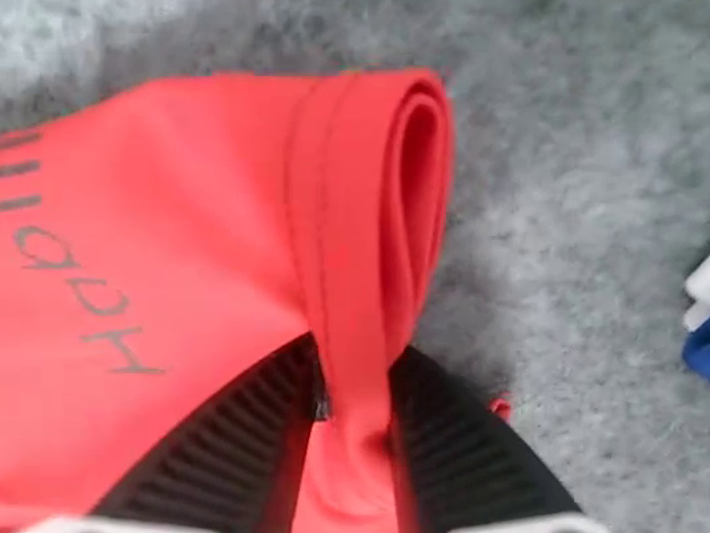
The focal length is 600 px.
From where the picture was taken, the spot at pixel (21, 7) is about twelve centimetres away.
Comparing the spot at pixel (585, 441) with the spot at pixel (235, 488), the nearer to the camera is the spot at pixel (235, 488).
From where the picture was taken, the spot at pixel (232, 439) is about ten centimetres away.
